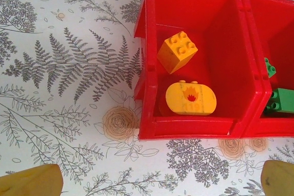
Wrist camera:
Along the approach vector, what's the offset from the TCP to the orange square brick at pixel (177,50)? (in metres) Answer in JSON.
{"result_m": 0.169}

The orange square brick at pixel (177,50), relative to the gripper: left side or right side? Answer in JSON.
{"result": "right"}

